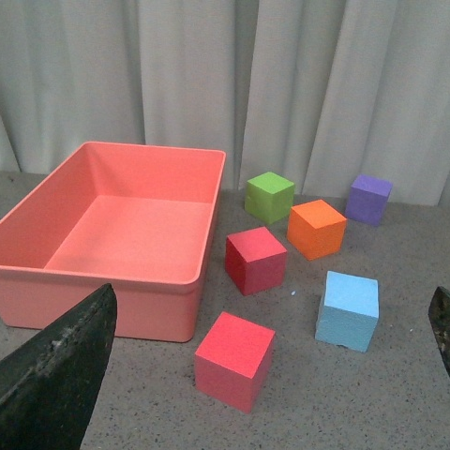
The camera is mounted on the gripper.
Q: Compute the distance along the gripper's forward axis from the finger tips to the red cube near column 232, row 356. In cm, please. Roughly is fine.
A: 16 centimetres.
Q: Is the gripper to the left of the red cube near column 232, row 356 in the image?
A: No.
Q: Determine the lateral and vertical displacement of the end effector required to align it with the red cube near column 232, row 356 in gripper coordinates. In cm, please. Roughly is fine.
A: Left 1 centimetre; down 20 centimetres.
